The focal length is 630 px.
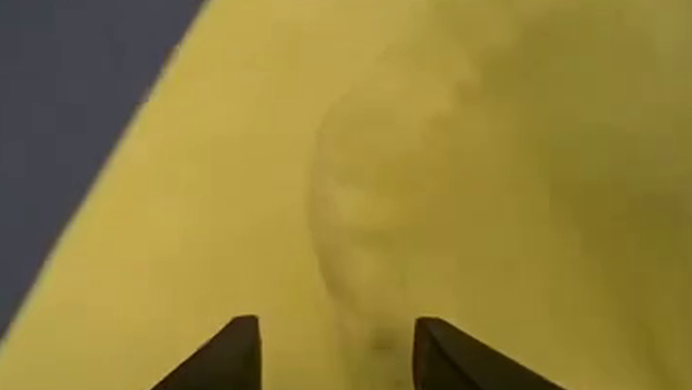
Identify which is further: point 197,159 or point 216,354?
point 197,159

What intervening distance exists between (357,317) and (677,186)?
7.7cm

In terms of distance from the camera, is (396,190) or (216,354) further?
(396,190)

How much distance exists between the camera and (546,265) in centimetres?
14.2

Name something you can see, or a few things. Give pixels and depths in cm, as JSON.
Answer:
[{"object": "low wrinkle", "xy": [351, 253], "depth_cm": 14.1}]

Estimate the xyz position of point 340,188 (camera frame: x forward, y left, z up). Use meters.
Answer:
(0.148, 0.002, 0.001)

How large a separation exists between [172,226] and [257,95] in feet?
0.135

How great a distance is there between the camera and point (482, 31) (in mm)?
167

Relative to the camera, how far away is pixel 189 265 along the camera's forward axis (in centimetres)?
13.8

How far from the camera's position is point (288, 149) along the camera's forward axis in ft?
0.502

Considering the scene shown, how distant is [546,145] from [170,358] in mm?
99

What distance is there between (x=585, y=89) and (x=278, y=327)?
0.093m

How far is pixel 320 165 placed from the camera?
0.496 ft

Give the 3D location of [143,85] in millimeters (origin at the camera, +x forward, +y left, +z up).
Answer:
(165, 55, 29)

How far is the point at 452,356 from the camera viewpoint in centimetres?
9.0

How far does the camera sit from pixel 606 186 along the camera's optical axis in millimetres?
149

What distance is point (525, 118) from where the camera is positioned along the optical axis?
157mm
